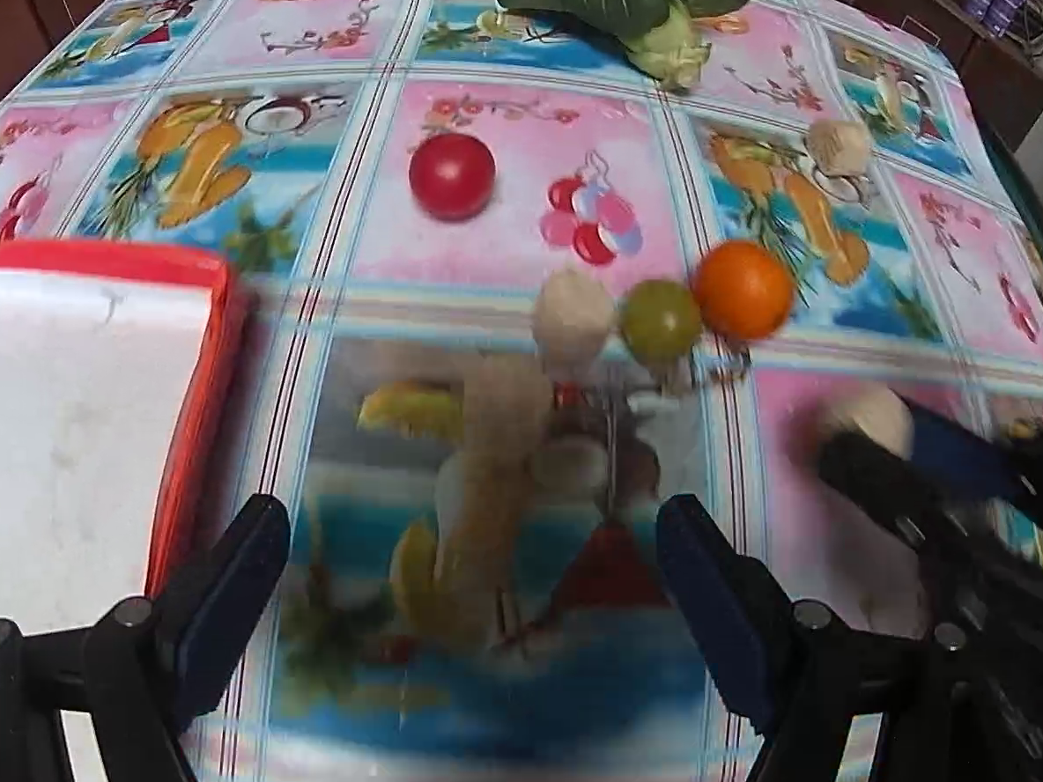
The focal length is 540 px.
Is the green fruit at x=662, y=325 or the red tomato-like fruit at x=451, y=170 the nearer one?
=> The green fruit
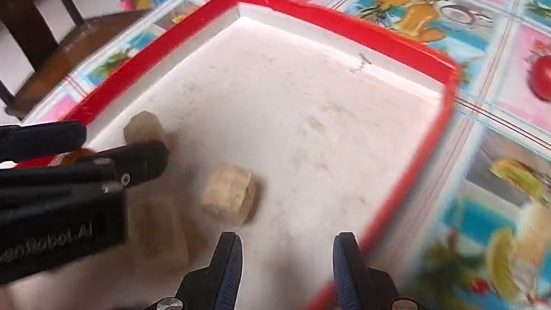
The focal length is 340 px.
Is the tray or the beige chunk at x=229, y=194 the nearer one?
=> The beige chunk
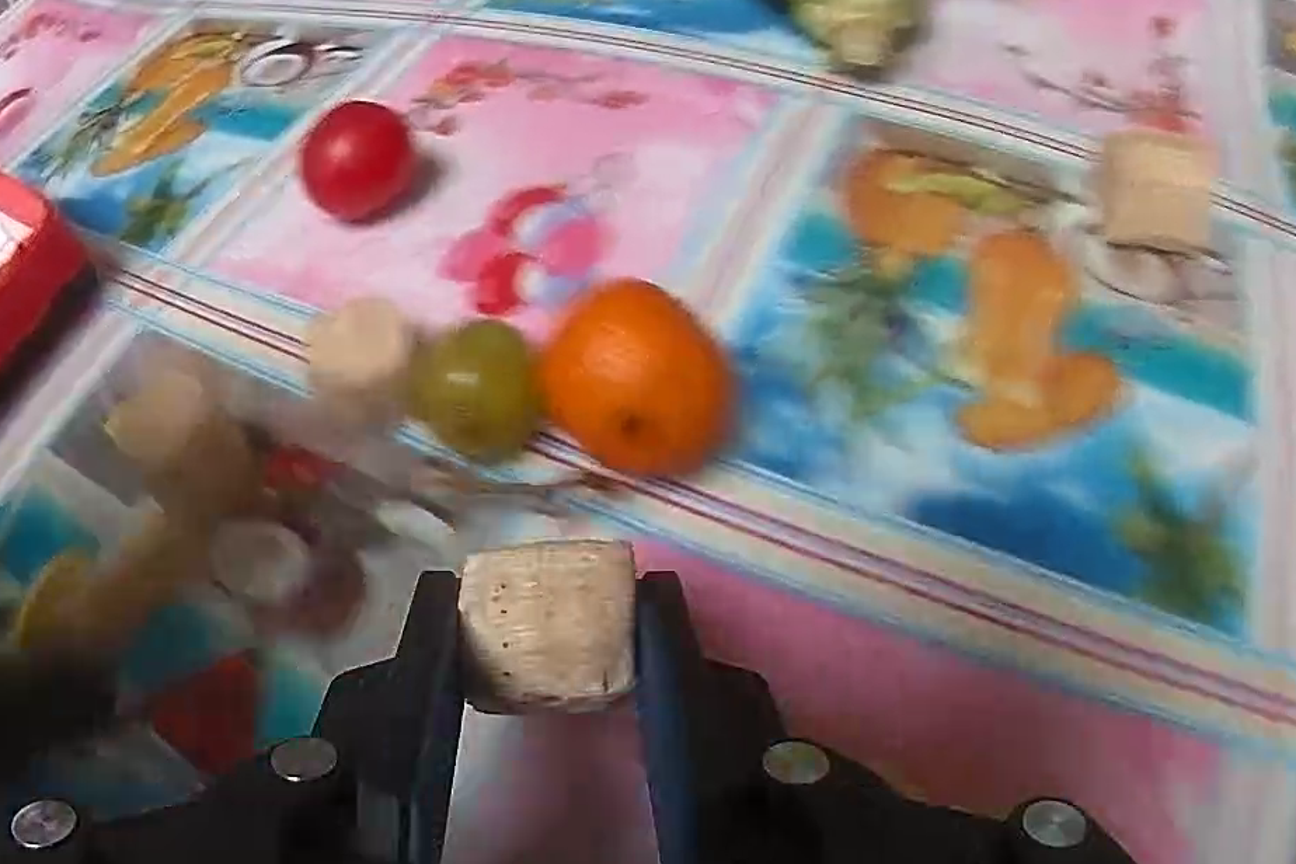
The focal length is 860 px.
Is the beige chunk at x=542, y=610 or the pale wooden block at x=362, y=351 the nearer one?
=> The beige chunk
